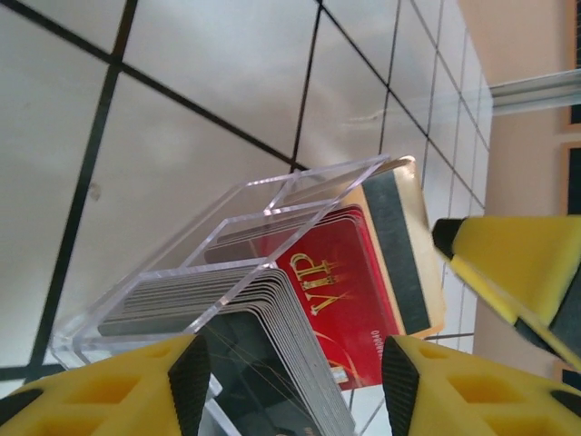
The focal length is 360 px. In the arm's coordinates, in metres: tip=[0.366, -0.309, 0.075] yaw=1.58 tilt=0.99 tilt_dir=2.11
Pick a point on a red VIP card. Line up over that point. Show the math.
Red VIP card: at (349, 299)
Spot straight below the gripper: (270, 344)
Error right in the image ≈ 0.040 m
Error up in the image ≈ 0.005 m
Image right, in the arm's axes = (cos(yaw), sin(yaw)) = (cos(1.58), sin(1.58)) = (-0.009, 1.000)
Image up, in the arm's axes = (-sin(yaw), cos(yaw)) = (-1.000, -0.009)
Move = error right × image right + error up × image up = 0.040 × (-0.009, 1.000) + 0.005 × (-1.000, -0.009) = (-0.005, 0.040) m
Goal = tip + move = (0.366, -0.309) + (-0.005, 0.040) = (0.361, -0.269) m
Length of the move = √((-0.005)² + 0.040²) = 0.040 m
Lined up before moving (within 0.02 m)? 0.040 ≥ 0.02, so no
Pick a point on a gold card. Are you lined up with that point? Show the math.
Gold card: at (399, 245)
Spot straight below the gripper: (270, 344)
Error right in the image ≈ 0.064 m
Error up in the image ≈ 0.022 m
Image right, in the arm's axes = (cos(yaw), sin(yaw)) = (cos(1.58), sin(1.58)) = (-0.009, 1.000)
Image up, in the arm's axes = (-sin(yaw), cos(yaw)) = (-1.000, -0.009)
Move = error right × image right + error up × image up = 0.064 × (-0.009, 1.000) + 0.022 × (-1.000, -0.009) = (-0.023, 0.064) m
Goal = tip + move = (0.366, -0.309) + (-0.023, 0.064) = (0.343, -0.245) m
Length of the move = √((-0.023)² + 0.064²) = 0.068 m
Lined up (within 0.02 m)? 0.068 ≥ 0.02, so no
